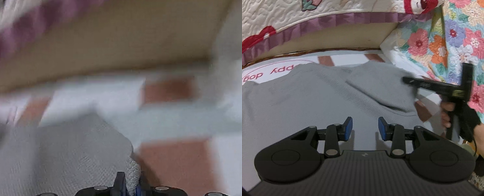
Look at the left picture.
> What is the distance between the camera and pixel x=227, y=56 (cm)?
32.2
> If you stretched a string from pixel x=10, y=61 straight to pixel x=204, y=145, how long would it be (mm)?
334
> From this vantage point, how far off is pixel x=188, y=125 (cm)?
23.6
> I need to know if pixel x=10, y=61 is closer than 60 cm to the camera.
Yes
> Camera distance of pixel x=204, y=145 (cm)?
20.6
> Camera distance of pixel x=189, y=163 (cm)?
19.2
